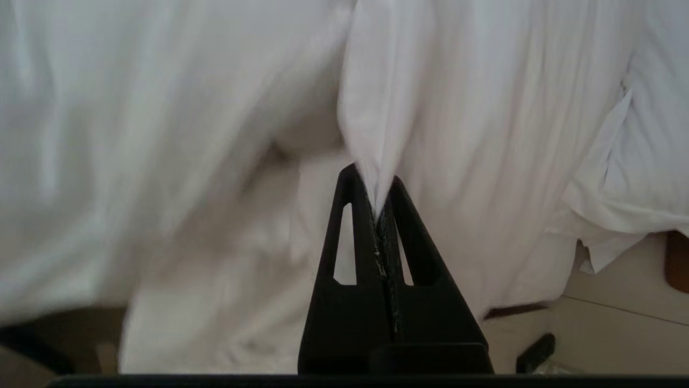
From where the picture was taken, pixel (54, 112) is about 0.142 m away.
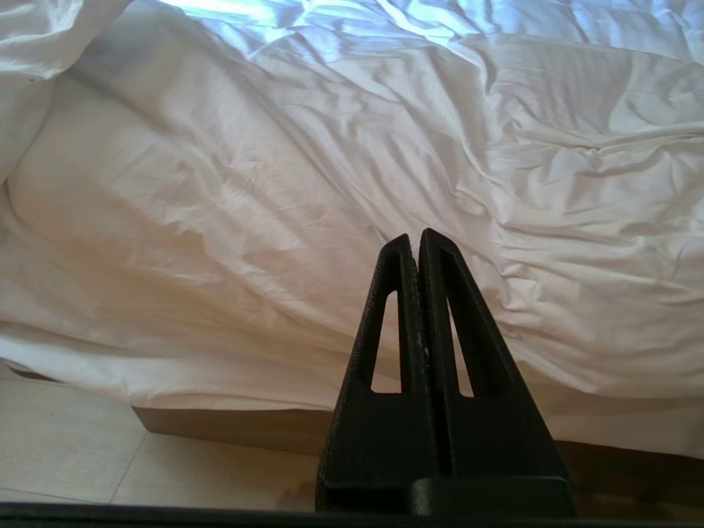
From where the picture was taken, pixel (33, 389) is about 0.958 m away.
